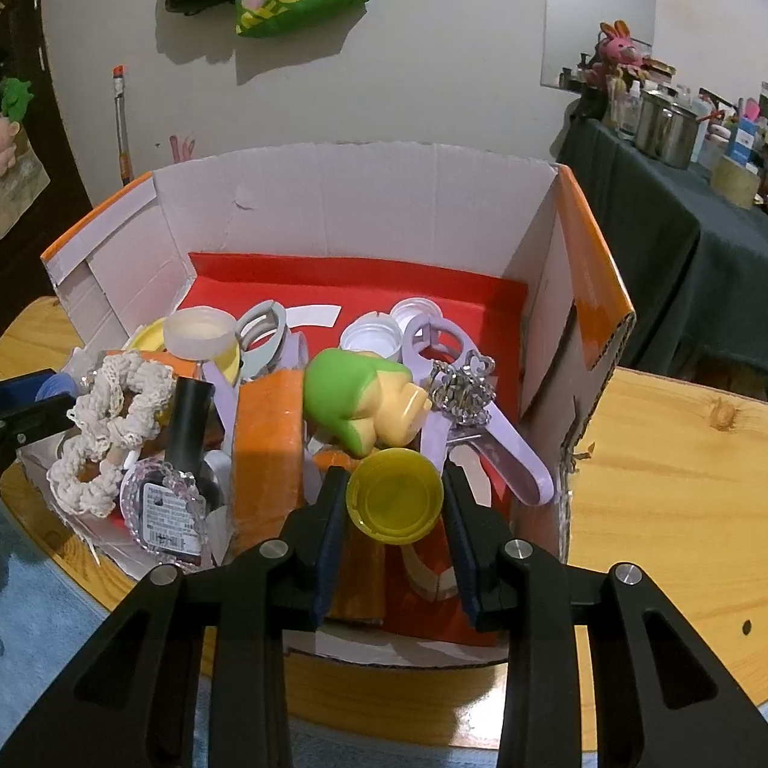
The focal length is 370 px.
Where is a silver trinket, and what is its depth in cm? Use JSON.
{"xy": [465, 388], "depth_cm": 13.6}
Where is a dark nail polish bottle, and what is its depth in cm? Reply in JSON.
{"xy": [184, 457], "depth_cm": 13.1}
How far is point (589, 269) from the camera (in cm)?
10.5
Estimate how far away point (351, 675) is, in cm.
11.9
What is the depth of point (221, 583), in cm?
6.5
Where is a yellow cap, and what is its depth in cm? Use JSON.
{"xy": [396, 501], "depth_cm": 10.7}
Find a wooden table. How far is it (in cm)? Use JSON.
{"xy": [694, 482], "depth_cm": 16.1}
